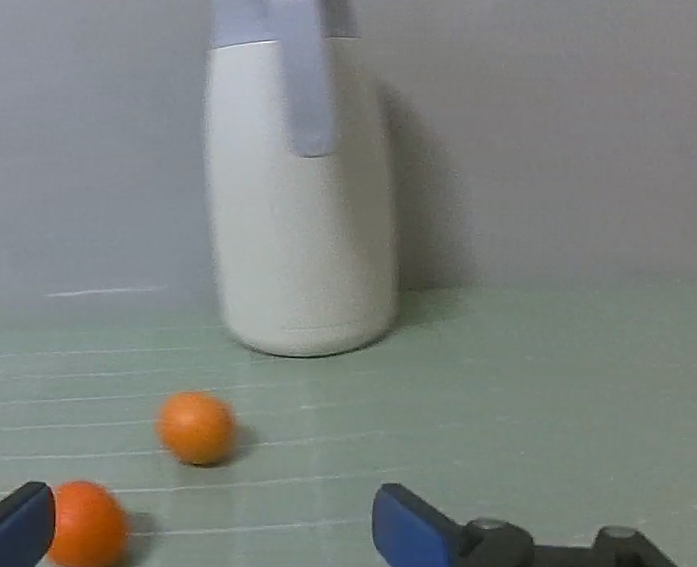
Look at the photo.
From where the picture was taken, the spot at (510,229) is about 52.7 centimeters away.
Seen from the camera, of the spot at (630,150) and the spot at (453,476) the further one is the spot at (630,150).
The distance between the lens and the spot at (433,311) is 47.4 centimeters.
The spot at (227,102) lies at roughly 36.4 centimeters from the camera.
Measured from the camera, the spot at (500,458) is 29.2 centimeters away.
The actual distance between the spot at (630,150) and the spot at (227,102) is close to 37.5 centimeters.
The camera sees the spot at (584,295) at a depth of 50.0 centimeters.
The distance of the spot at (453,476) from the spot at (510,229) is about 29.7 centimeters.
